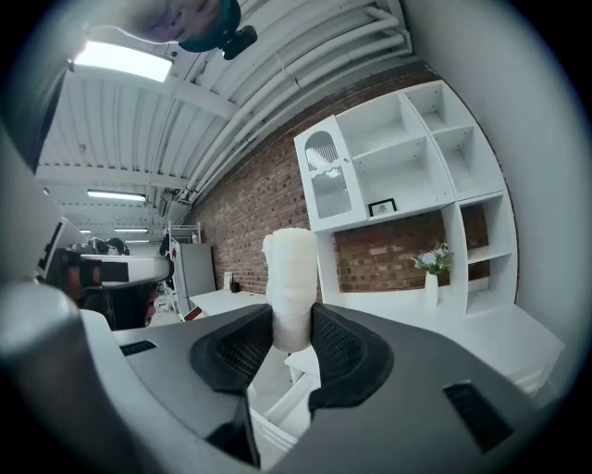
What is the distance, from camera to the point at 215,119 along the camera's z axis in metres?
1.357

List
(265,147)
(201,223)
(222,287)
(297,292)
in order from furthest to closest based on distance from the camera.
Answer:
1. (201,223)
2. (222,287)
3. (265,147)
4. (297,292)

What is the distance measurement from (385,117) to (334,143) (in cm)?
42.4

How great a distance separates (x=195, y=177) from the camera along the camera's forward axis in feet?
6.040

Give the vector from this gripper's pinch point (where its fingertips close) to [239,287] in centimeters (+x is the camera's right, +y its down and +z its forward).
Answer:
(-69.9, 65.7, 155.9)

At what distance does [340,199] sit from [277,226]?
79.6 centimetres

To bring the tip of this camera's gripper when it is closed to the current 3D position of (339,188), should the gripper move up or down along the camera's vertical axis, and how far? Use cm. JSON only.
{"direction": "up", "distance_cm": 27.5}

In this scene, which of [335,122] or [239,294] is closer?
[335,122]

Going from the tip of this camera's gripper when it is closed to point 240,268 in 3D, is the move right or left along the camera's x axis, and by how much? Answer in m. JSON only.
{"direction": "left", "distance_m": 0.697}

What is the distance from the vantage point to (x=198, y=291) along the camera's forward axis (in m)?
1.830

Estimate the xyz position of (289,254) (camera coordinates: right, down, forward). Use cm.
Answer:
(-0.4, 1.6, 10.1)

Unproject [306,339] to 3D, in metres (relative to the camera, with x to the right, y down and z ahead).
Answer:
(0.010, 0.087, 0.097)

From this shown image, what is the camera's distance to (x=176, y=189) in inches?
100.75

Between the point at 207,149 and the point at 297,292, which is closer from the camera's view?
the point at 297,292

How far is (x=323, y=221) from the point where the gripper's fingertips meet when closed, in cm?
63.7

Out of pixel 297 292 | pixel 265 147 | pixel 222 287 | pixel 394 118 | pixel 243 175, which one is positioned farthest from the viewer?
pixel 222 287

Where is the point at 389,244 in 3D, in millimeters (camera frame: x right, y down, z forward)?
(603, 78, 774)

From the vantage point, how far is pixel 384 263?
0.790 meters

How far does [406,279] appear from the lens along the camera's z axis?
0.701 meters

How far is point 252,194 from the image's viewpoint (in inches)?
62.82

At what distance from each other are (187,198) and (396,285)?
11.490 ft

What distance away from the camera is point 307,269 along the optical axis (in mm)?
102

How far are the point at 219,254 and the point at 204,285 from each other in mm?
573

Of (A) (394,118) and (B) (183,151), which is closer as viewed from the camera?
(A) (394,118)

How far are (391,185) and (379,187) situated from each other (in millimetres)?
73

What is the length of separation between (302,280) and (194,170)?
10.207 ft

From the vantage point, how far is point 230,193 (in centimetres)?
190.2
